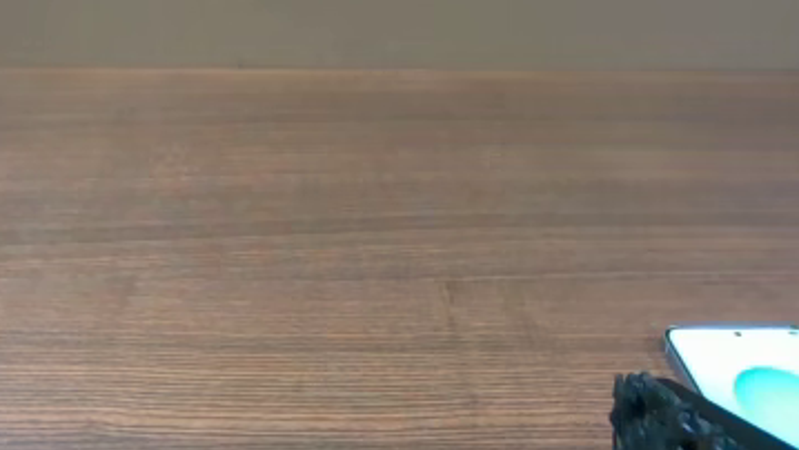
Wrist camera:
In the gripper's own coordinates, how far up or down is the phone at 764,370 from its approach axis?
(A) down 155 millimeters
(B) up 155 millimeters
A
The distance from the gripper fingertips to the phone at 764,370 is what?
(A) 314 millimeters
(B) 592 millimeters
A
